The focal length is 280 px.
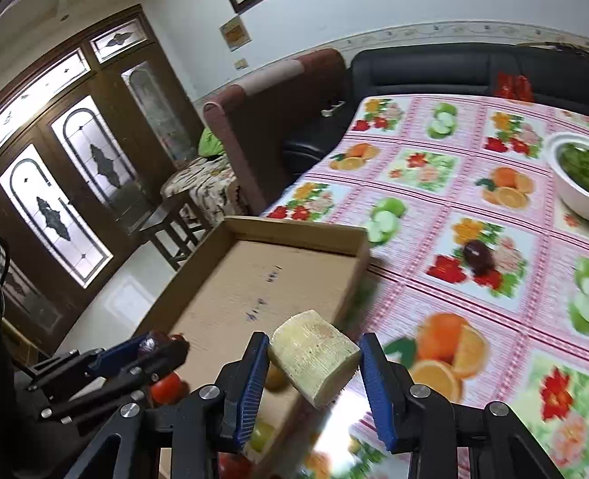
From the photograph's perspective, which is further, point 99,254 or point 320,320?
point 99,254

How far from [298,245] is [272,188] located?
1.20 m

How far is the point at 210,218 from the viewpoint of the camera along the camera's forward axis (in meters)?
1.99

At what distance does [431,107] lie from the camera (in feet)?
1.30

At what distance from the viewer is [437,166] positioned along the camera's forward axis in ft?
1.12

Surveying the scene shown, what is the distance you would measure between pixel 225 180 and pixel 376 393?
1.76m

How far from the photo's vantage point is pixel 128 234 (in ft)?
8.77

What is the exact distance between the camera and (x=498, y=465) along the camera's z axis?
35 millimetres

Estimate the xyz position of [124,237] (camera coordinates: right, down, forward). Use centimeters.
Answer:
(-188.3, -7.2, 264.6)

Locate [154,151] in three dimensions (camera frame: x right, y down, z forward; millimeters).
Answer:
(-1575, -1023, 2720)

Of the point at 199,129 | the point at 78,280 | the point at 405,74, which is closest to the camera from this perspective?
the point at 405,74

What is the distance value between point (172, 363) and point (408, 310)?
191 mm

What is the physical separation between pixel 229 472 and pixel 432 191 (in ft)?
1.17

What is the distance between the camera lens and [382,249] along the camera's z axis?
0.911 feet

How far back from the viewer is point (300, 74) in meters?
1.35

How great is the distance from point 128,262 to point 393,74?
9.634 feet

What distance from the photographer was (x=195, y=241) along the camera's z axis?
200.1 centimetres

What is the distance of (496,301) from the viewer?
18.2 centimetres

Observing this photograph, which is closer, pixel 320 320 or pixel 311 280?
pixel 320 320

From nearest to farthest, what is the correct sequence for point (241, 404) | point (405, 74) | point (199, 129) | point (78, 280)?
1. point (241, 404)
2. point (405, 74)
3. point (78, 280)
4. point (199, 129)

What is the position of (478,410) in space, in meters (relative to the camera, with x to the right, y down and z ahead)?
(0.058, 0.053, 0.060)

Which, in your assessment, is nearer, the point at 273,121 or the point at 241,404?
the point at 241,404

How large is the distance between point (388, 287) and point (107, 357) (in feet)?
0.79
